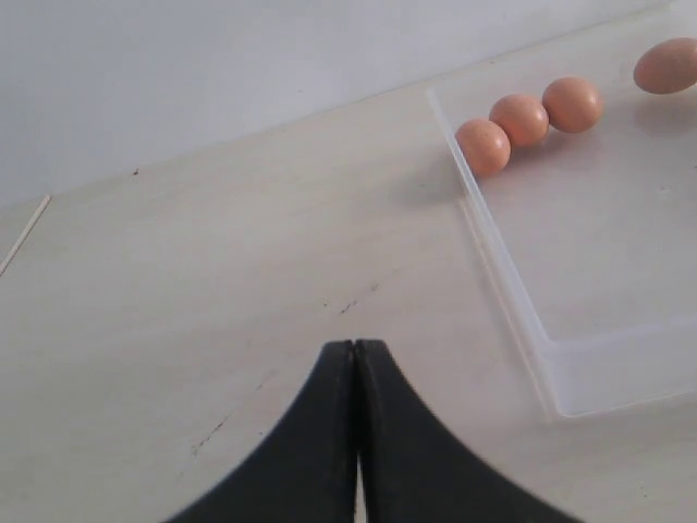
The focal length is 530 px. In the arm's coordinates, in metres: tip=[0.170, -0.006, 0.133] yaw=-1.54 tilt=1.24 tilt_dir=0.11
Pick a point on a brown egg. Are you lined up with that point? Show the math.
Brown egg: pixel (572, 100)
Spot straight below the gripper: below the picture
Error right in the picture ~ 0.155 m
Error up in the picture ~ 0.337 m
Picture right, in the arm's axes = (cos(yaw), sin(yaw)) = (cos(-1.54), sin(-1.54)) = (0.031, -1.000)
Picture up, in the arm's axes = (-sin(yaw), cos(yaw)) = (1.000, 0.031)
Move = error right * picture right + error up * picture up = 0.155 * (0.031, -1.000) + 0.337 * (1.000, 0.031) = (0.342, -0.145) m
Goal = tip + move = (0.170, -0.006) + (0.342, -0.145) = (0.512, -0.151) m
Length of the move = sqrt(0.342**2 + (-0.145)**2) = 0.371 m
Lined up (within 0.02 m)? 0.371 >= 0.02, so no
